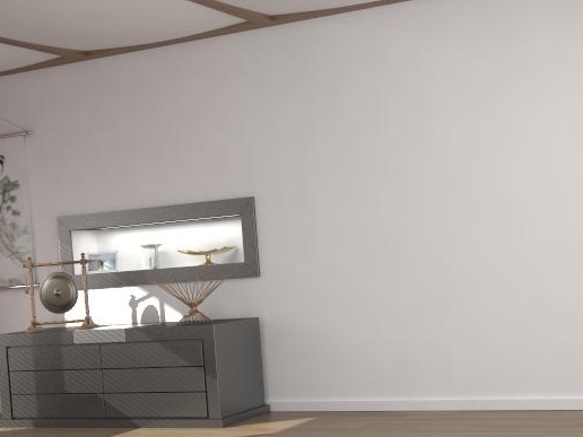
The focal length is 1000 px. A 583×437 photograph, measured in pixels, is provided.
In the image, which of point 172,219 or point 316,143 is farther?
point 172,219

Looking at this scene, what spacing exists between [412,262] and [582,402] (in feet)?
4.19

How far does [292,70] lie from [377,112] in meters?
0.65

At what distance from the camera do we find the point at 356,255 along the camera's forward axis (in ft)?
20.0

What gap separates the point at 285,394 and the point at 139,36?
2352 mm

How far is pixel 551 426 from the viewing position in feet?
16.3

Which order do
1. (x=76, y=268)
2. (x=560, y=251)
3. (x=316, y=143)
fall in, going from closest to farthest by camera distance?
(x=560, y=251), (x=316, y=143), (x=76, y=268)

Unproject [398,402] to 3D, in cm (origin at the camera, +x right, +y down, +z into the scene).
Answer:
(63, 110, 592)

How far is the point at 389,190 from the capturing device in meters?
5.97

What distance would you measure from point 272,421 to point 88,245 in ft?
7.08

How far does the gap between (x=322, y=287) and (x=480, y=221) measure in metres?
1.11

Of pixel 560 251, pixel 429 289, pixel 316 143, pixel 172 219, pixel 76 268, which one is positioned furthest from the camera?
pixel 76 268

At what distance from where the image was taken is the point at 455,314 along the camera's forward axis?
18.9 feet

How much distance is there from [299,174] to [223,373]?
131 cm

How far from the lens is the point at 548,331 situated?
548 centimetres

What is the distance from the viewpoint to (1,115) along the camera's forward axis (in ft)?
24.6

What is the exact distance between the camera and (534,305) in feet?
18.1

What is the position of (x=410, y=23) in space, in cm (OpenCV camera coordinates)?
(70, -115, 591)

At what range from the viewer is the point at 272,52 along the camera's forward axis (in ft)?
20.9

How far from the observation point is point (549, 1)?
5493mm

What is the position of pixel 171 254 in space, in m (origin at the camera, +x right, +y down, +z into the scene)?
(-0.83, 0.25, 7.07)

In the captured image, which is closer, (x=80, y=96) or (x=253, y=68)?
(x=253, y=68)

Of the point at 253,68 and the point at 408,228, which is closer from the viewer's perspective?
the point at 408,228
